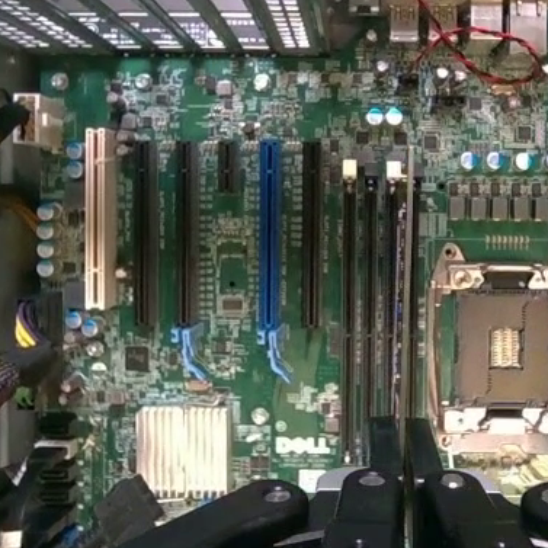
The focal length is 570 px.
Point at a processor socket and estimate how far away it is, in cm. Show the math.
Position in the image: (503, 343)
Opposite edges: (505, 259), (505, 449)
Size in pixels = 449 - 259 = 190 px
Actual size: about 9.2 cm
Distance from the camera = focal length * actual size / size in pixels = 570 * 9.2 / 190 = 27.6 cm
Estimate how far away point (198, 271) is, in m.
0.28
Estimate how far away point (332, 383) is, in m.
0.29
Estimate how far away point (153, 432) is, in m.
0.28
